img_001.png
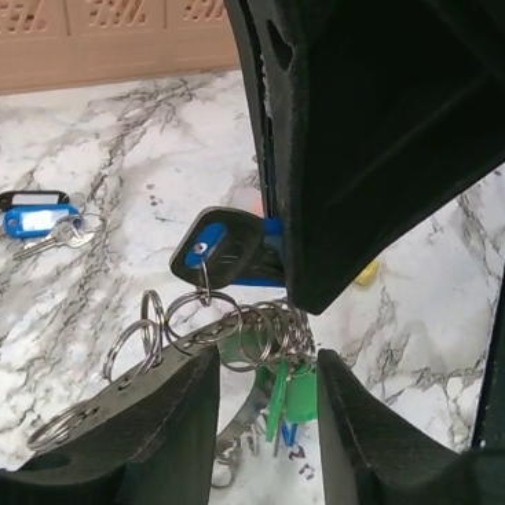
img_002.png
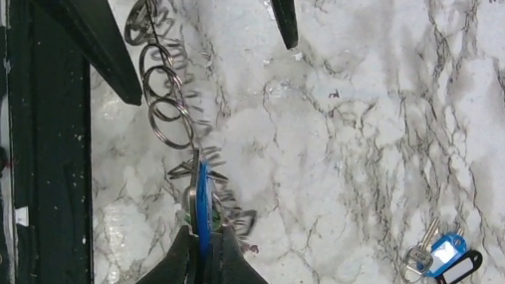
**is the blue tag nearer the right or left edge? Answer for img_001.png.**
left

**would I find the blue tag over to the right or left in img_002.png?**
right

